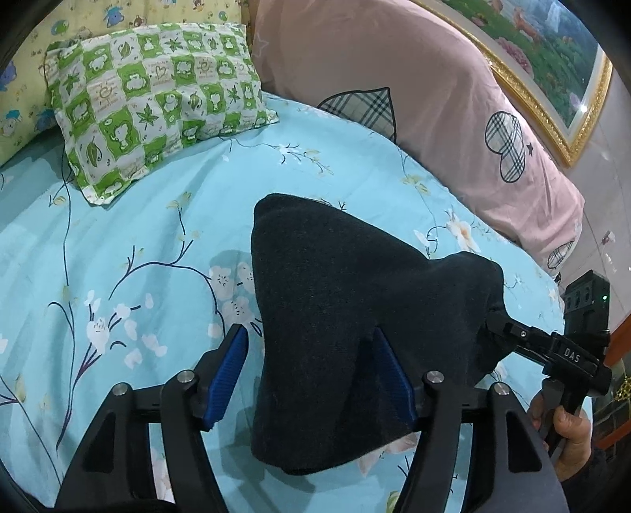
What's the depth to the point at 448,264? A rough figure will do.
~17 cm.
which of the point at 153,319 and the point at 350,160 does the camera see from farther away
The point at 350,160.
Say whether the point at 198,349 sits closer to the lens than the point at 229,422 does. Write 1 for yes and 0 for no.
0
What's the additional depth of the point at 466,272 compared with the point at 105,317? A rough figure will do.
~6 cm.
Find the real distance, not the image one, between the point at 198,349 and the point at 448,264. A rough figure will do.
~19 cm.
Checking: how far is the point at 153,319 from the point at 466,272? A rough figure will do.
~24 cm.
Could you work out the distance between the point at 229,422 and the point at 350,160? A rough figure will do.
~41 cm.
